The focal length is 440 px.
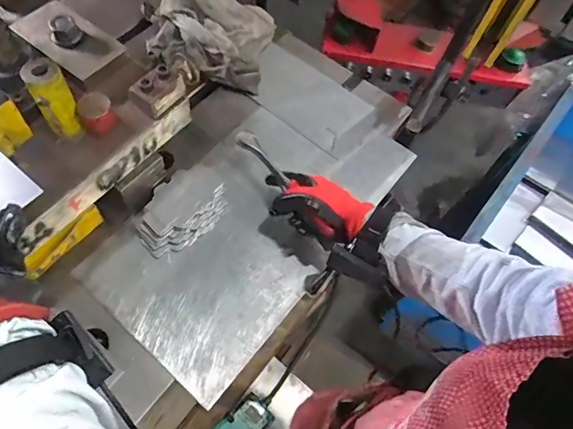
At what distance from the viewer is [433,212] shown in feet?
6.40

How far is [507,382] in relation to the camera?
249 millimetres

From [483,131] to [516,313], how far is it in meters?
1.45

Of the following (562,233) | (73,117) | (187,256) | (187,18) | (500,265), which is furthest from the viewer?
(562,233)

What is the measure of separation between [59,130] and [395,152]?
0.52 meters

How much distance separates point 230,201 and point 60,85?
0.924 feet

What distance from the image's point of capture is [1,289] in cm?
33.9

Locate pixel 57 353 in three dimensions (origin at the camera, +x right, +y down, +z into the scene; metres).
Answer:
(-0.181, 0.110, 0.337)

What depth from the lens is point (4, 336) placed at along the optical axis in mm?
304

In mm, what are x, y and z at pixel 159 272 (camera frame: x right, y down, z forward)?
(-177, 80, 597)

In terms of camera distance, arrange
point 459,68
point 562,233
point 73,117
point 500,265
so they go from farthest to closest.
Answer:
point 562,233 → point 459,68 → point 73,117 → point 500,265

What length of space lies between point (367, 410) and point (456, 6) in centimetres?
260.5

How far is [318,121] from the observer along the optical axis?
0.75 meters

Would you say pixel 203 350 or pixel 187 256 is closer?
pixel 203 350

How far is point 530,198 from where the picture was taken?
151.7 centimetres

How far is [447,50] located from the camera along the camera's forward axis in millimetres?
1175

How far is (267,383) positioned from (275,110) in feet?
2.94

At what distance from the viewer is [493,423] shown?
239mm

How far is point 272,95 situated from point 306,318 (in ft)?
3.00

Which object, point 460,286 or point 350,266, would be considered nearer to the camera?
point 460,286

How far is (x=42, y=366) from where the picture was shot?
0.32 metres

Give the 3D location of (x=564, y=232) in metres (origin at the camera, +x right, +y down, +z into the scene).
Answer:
(0.918, 0.059, 1.497)
